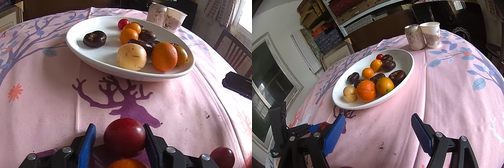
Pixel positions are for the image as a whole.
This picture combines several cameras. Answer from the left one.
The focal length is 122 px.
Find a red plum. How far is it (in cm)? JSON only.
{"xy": [124, 137], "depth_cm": 9.6}
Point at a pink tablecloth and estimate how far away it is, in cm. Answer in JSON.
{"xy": [41, 85], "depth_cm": 15.3}
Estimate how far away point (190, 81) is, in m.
0.205
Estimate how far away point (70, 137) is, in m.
0.119
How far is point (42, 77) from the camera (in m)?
0.163
